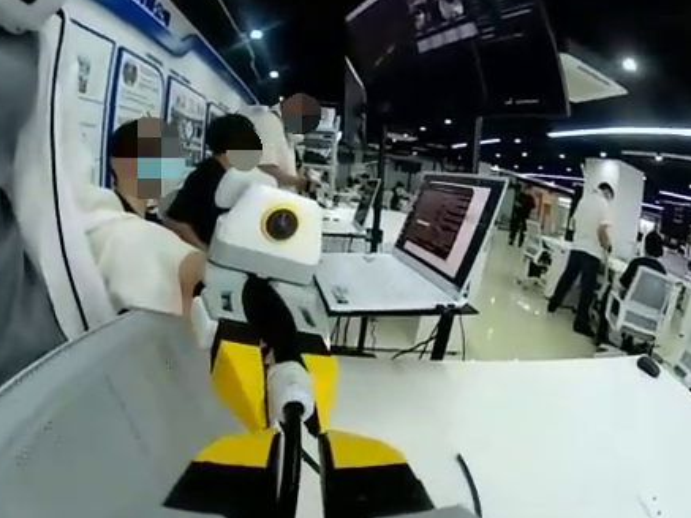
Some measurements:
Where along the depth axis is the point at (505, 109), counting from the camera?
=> around 50.4 cm
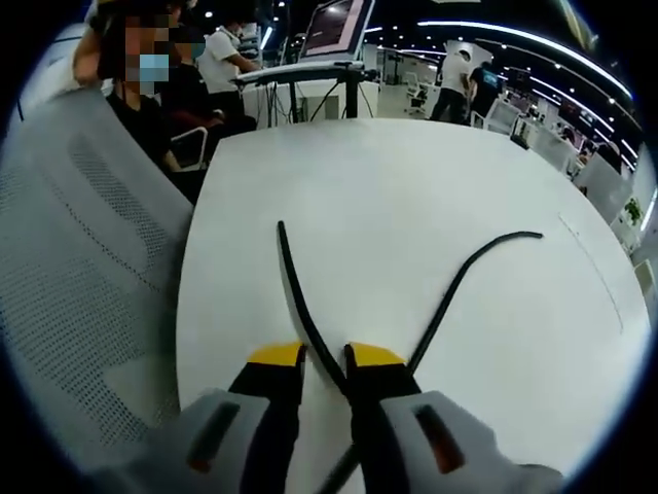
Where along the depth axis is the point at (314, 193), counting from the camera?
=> around 23.0 cm
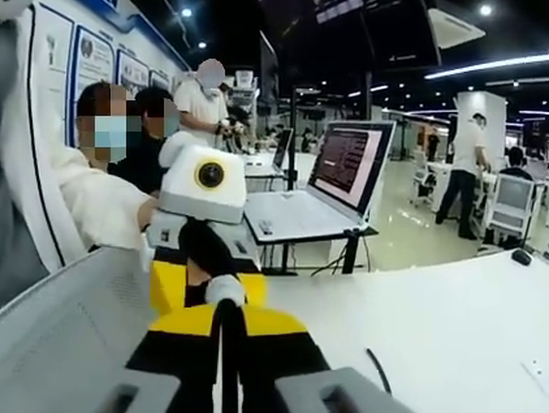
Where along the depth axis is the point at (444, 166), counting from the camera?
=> around 341.4 cm
